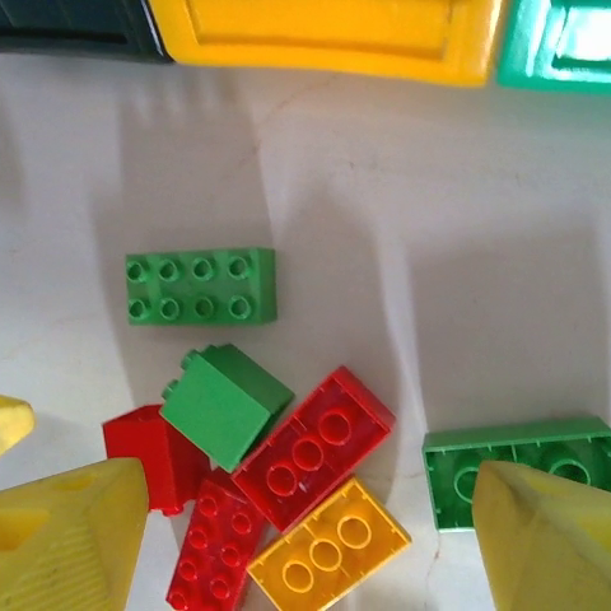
Prompt: After rotating the frame by 180°, which direction from the yellow brick at pixel (348,537), right or left, would you look to find the green lego at pixel (223,404)?
Response: right

Prompt: On a slide of this picture viewed from its printed side, which way from the yellow brick at pixel (348,537) is the green brick at pixel (225,285), right or left?
Response: left

